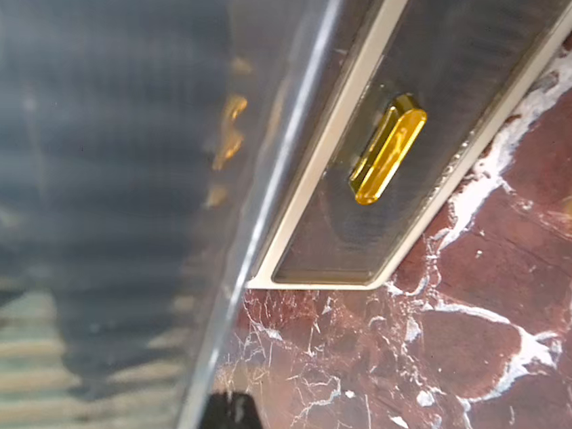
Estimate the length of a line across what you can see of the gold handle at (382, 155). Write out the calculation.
Real size ≈ 4.9 cm
Endpoints: (357, 201), (414, 100)
Size in pixels = √((414 - 357)² + (201 - 100)²) = 116 px
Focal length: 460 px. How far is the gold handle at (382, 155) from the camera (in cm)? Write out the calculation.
Distance = focal length × real size / size in pixels = 460 × 4.9 / 116 = 19.4 cm
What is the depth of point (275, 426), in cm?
40.7
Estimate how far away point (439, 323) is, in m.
0.237
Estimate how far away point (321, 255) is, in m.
0.231
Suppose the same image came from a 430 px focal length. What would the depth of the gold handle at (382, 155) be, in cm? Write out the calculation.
Distance = focal length × real size / size in pixels = 430 × 4.9 / 116 = 18.2 cm
